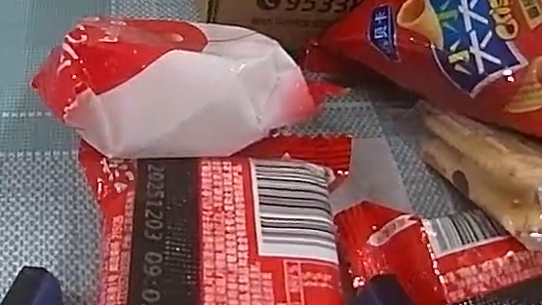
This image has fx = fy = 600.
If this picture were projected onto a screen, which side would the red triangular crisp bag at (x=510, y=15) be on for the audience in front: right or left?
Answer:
Right
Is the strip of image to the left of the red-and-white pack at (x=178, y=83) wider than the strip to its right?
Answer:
No
